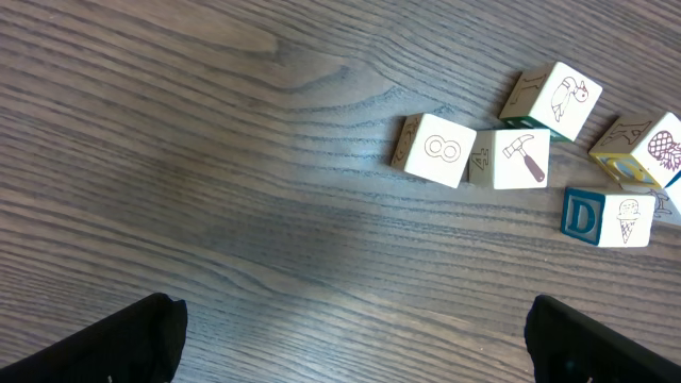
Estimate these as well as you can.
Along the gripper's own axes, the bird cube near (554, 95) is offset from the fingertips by 11 centimetres right, 4 centimetres up and 10 centimetres forward.
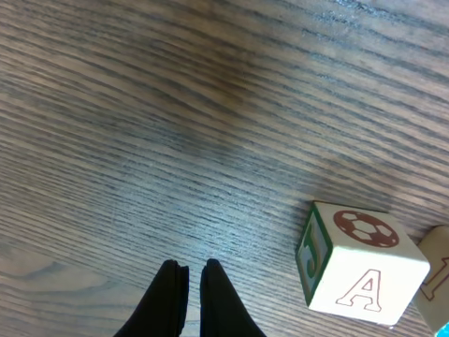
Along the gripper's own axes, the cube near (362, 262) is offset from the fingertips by 6 centimetres right, 0 centimetres up and 0 centimetres forward.
